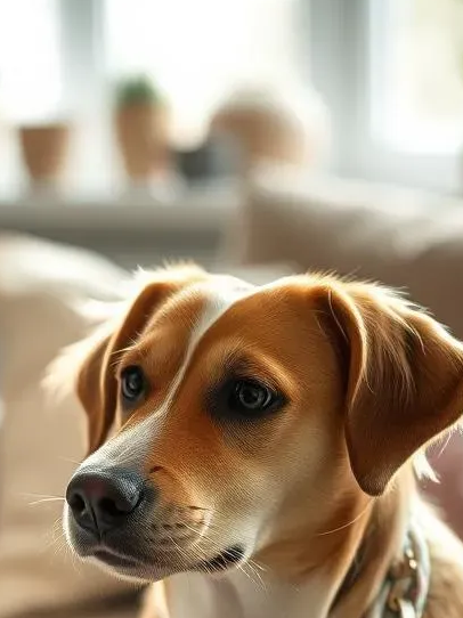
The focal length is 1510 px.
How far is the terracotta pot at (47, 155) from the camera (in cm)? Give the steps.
Opposite edges: (44, 122), (44, 188)
Physical size: about 13.2 cm
Apparent size = 188 - 122 = 66 px
Depth = focal length * physical size / apparent size = 1510 * 13.2 / 66 = 302.0 cm
